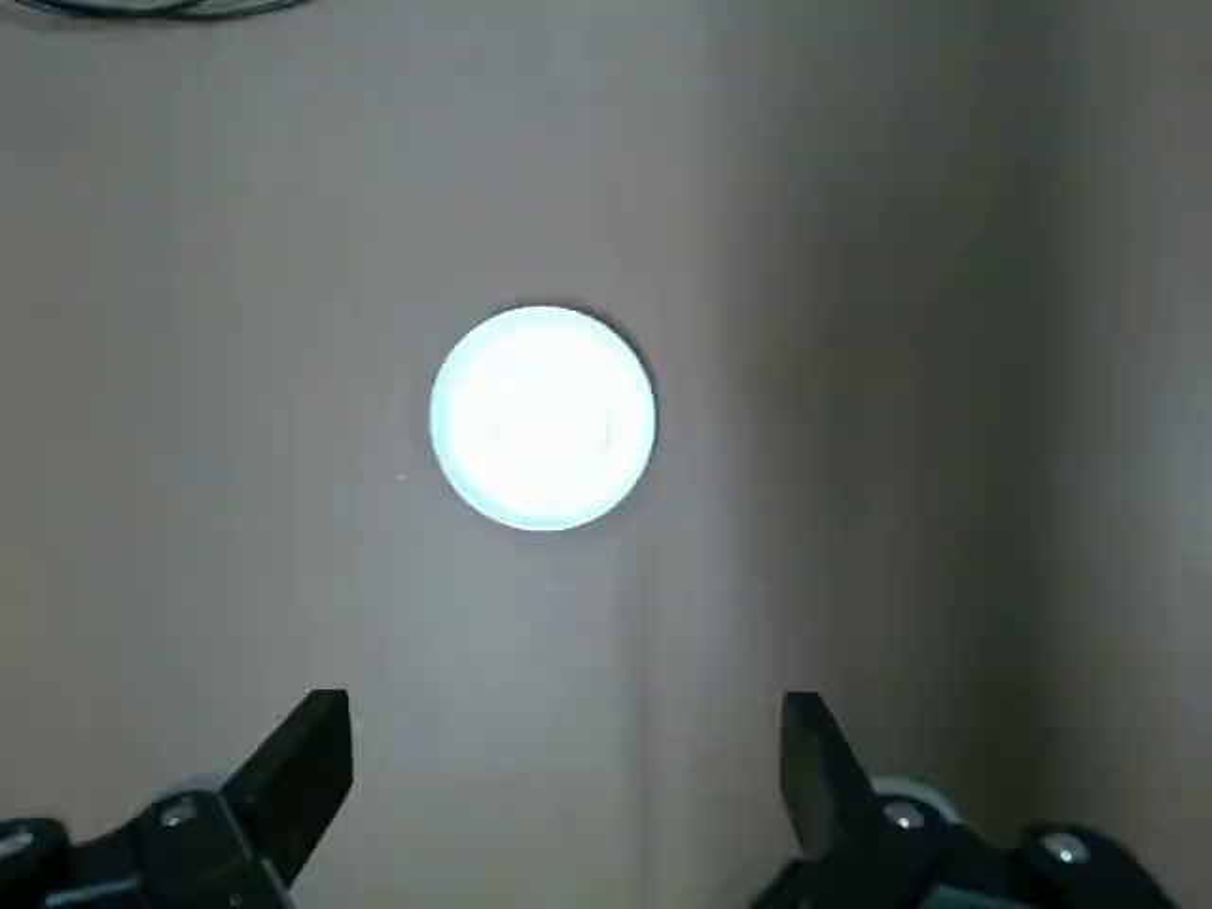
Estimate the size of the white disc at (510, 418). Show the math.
True size ≈ 18.9 cm
Edge pixels: (430, 418), (656, 418)
Size in the image = 656 - 430 = 226 px
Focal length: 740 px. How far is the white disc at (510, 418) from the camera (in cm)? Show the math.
Distance from the camera = focal length * true size / size in the image = 740 * 18.9 / 226 = 61.9 cm
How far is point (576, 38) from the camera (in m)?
0.59
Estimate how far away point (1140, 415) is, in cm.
60.2
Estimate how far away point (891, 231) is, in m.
0.60
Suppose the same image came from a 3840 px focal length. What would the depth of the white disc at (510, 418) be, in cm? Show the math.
Distance from the camera = focal length * true size / size in the image = 3840 * 18.9 / 226 = 321.1 cm
